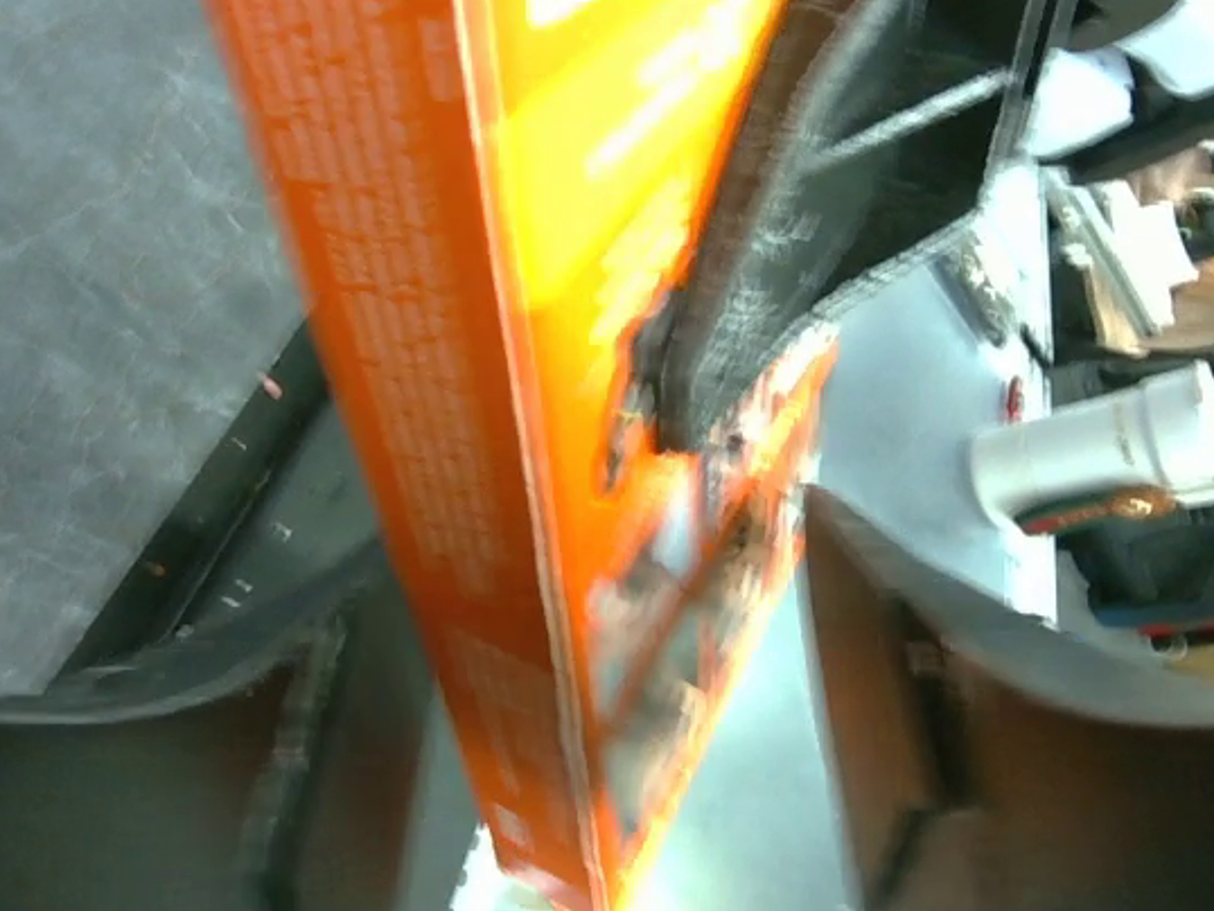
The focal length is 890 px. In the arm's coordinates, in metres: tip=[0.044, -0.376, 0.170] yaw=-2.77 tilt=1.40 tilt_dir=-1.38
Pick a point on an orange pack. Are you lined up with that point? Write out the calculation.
Orange pack: at (493, 55)
Going straight down, the gripper lands at: (628, 513)
Offset right in the picture ≈ -0.077 m
Offset up in the picture ≈ -0.002 m
Picture right, in the arm's axes = (cos(yaw), sin(yaw)) = (cos(-2.77), sin(-2.77)) = (-0.932, -0.363)
Picture up, in the arm's axes = (-sin(yaw), cos(yaw)) = (0.363, -0.932)
Move = offset right · picture right + offset up · picture up = -0.077 · (-0.932, -0.363) + (-0.002) · (0.363, -0.932) = (0.071, 0.030) m
New position = tip + move = (0.044, -0.376) + (0.071, 0.030) = (0.115, -0.346) m
Distance to move = √(0.071² + 0.030²) = 0.077 m
Lined up (within 0.02 m)? 0.077 ≥ 0.02, so no
